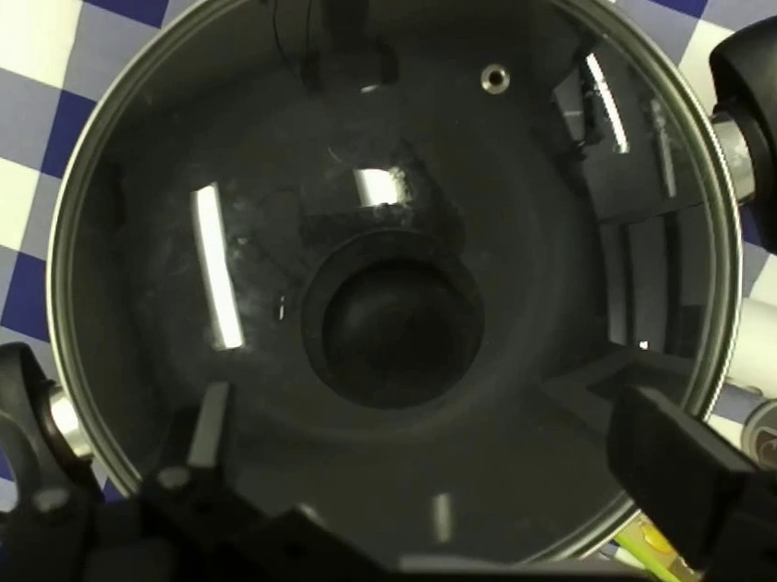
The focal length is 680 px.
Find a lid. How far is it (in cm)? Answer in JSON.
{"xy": [332, 283], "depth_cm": 21.1}
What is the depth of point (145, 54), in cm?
23.6
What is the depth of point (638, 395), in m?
0.150
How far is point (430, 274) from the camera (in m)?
0.201
